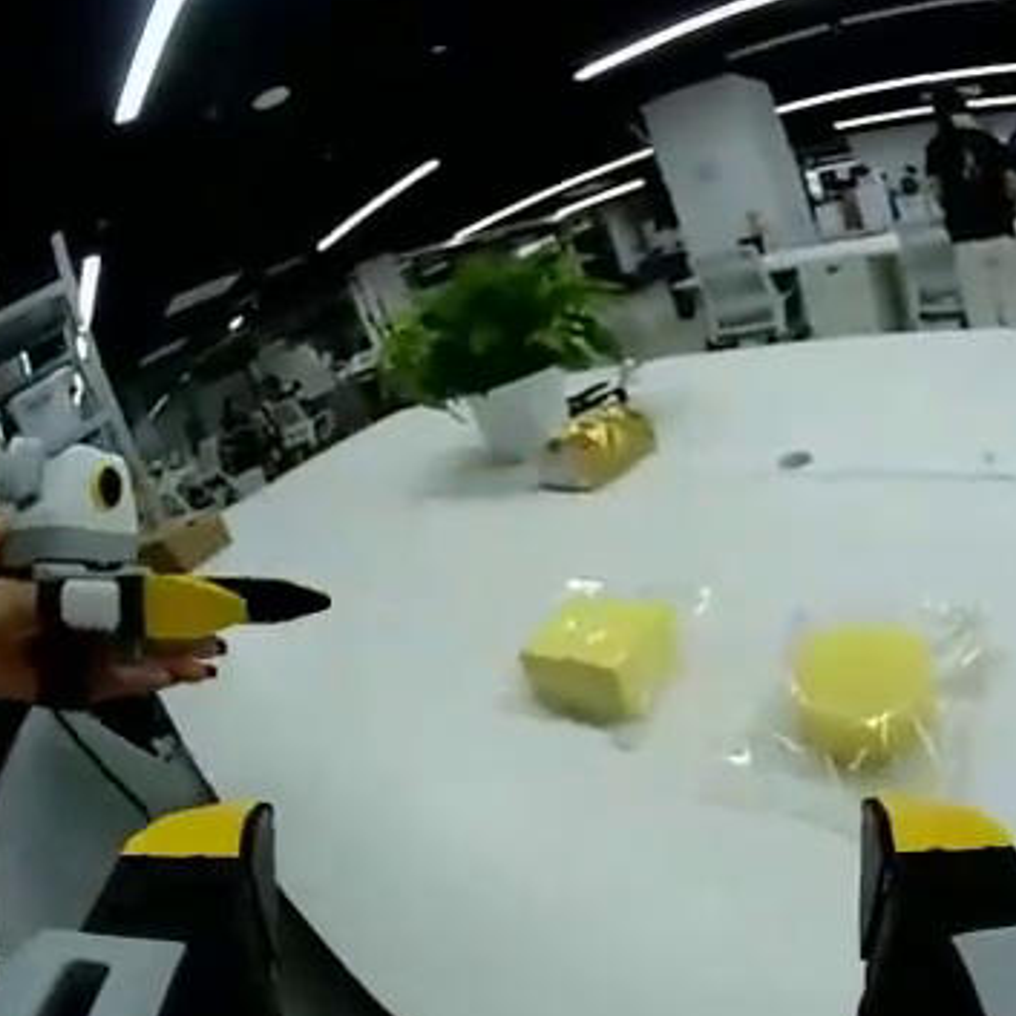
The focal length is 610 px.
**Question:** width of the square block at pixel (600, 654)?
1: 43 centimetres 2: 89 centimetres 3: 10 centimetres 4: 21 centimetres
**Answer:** 3

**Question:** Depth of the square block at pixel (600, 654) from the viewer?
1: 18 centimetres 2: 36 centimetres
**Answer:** 2

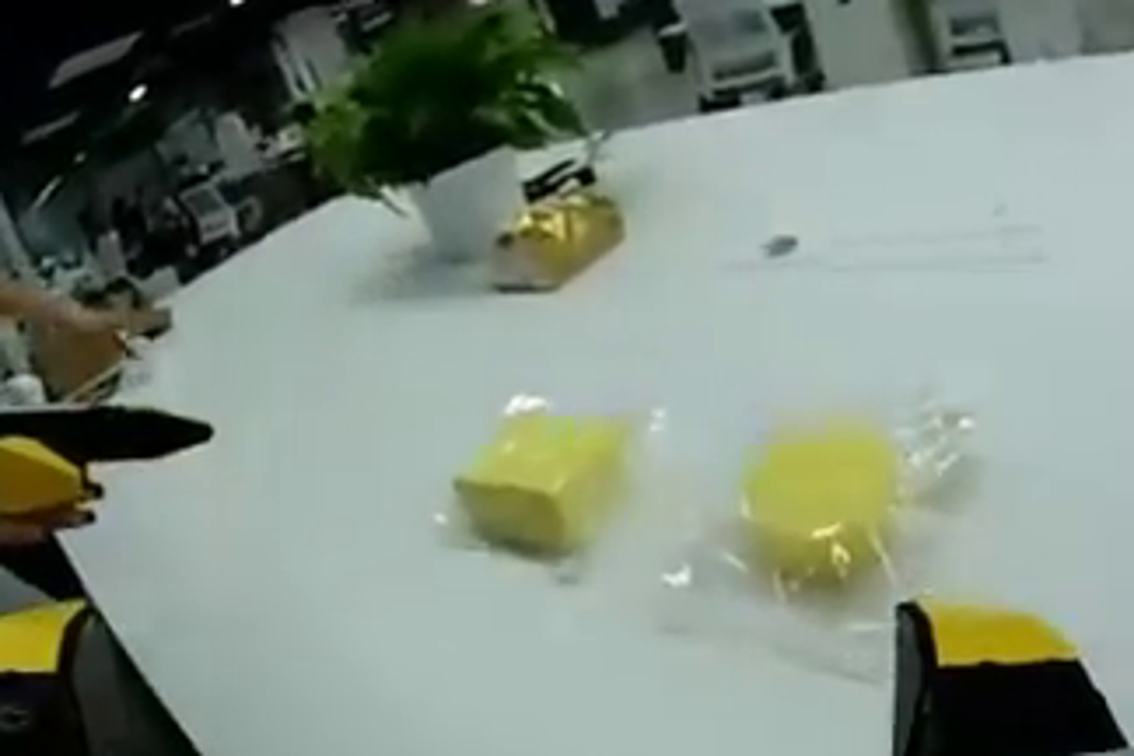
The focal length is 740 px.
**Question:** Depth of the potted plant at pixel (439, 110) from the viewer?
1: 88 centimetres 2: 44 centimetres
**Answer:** 1

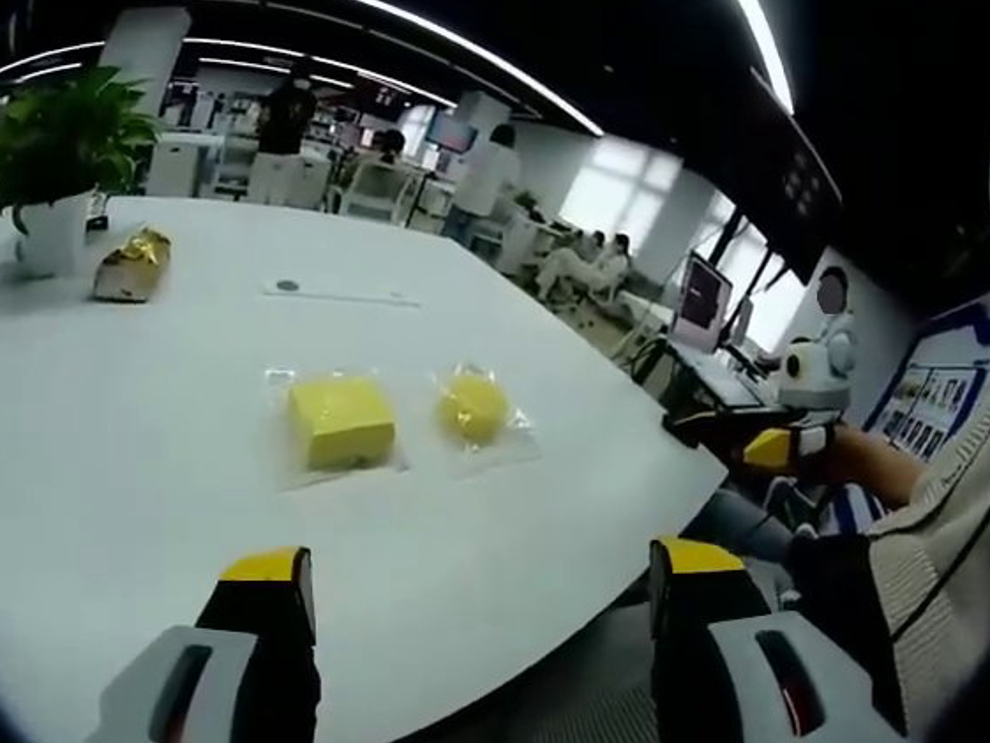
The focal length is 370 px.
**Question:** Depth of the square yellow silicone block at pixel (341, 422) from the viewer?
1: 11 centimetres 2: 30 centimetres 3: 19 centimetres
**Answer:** 2

